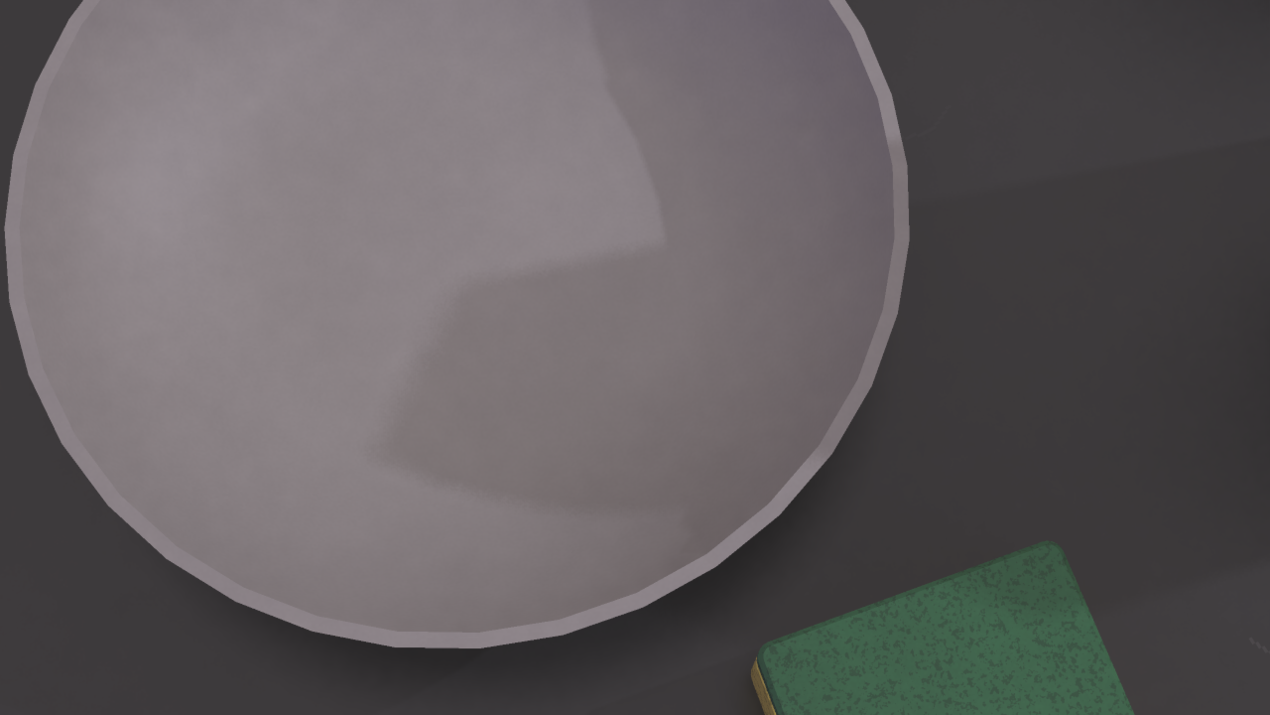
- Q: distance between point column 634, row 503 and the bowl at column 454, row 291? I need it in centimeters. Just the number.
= 6.4
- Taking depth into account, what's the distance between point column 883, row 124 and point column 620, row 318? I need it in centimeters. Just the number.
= 7.1
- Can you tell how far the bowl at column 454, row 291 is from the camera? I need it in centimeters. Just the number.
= 41.0
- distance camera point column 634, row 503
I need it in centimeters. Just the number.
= 38.5
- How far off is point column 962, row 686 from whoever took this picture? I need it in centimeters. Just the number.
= 36.1
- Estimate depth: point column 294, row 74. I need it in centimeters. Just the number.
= 42.1
